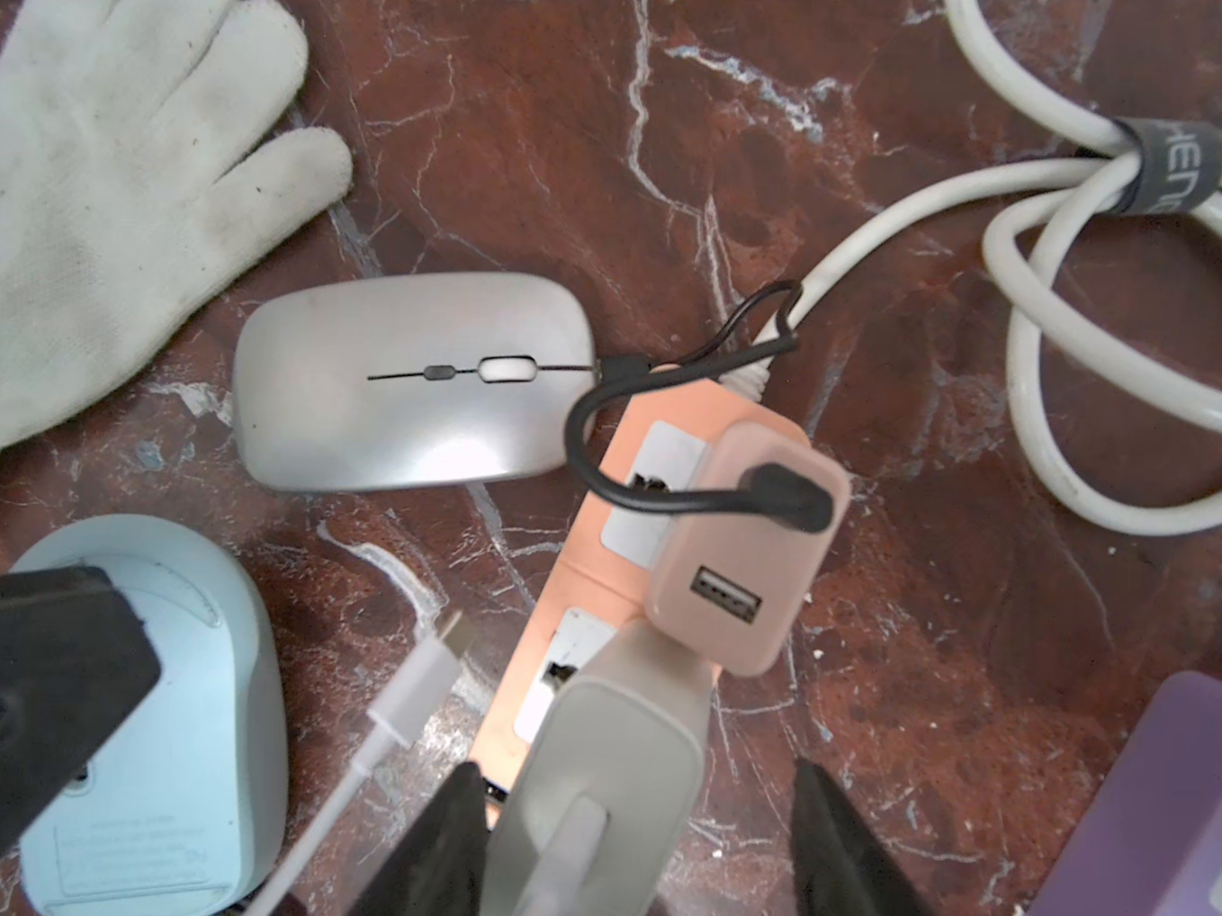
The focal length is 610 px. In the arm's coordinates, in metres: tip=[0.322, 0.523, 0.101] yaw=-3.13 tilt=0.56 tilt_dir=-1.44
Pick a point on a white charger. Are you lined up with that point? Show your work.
White charger: at (606, 740)
Going straight down, the gripper lands at: (637, 788)
Error right in the picture ≈ -0.004 m
Error up in the picture ≈ 0.009 m
Picture right, in the arm's axes = (cos(yaw), sin(yaw)) = (cos(-3.13), sin(-3.13)) = (-1.000, -0.012)
Picture up, in the arm's axes = (-sin(yaw), cos(yaw)) = (0.012, -1.000)
Move = error right · picture right + error up · picture up = -0.004 · (-1.000, -0.012) + 0.009 · (0.012, -1.000) = (0.004, -0.009) m
Target = tip + move = (0.322, 0.523) + (0.004, -0.009) = (0.326, 0.514) m
Length of the move = √(0.004² + (-0.009)²) = 0.010 m
Lined up (within 0.02 m)? 0.010 < 0.02, so yes
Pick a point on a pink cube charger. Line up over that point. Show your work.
Pink cube charger: at (754, 543)
Going straight down, the gripper lands at: (637, 788)
Error right in the picture ≈ 0.019 m
Error up in the picture ≈ 0.036 m
Picture right, in the arm's axes = (cos(yaw), sin(yaw)) = (cos(-3.13), sin(-3.13)) = (-1.000, -0.012)
Picture up, in the arm's axes = (-sin(yaw), cos(yaw)) = (0.012, -1.000)
Move = error right · picture right + error up · picture up = 0.019 · (-1.000, -0.012) + 0.036 · (0.012, -1.000) = (-0.019, -0.036) m
Target = tip + move = (0.322, 0.523) + (-0.019, -0.036) = (0.303, 0.487) m
Length of the move = √((-0.019)² + (-0.036)²) = 0.041 m
Already lined up (within 0.02 m)? 0.041 ≥ 0.02, so no
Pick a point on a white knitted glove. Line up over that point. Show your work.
White knitted glove: at (23, 197)
Going straight down, the gripper lands at: (637, 788)
Error right in the picture ≈ -0.204 m
Error up in the picture ≈ 0.132 m
Picture right, in the arm's axes = (cos(yaw), sin(yaw)) = (cos(-3.13), sin(-3.13)) = (-1.000, -0.012)
Picture up, in the arm's axes = (-sin(yaw), cos(yaw)) = (0.012, -1.000)
Move = error right · picture right + error up · picture up = -0.204 · (-1.000, -0.012) + 0.132 · (0.012, -1.000) = (0.206, -0.130) m
Target = tip + move = (0.322, 0.523) + (0.206, -0.130) = (0.528, 0.393) m
Length of the move = √(0.206² + (-0.130)²) = 0.244 m
Already lined up (within 0.02 m)? 0.244 ≥ 0.02, so no
